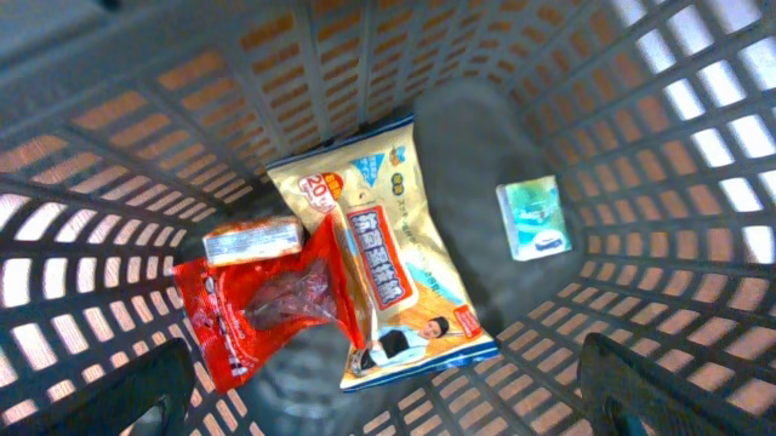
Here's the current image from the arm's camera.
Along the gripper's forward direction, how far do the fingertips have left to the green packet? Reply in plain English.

27.1 cm or so.

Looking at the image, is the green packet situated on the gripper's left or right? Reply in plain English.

Easy: right.

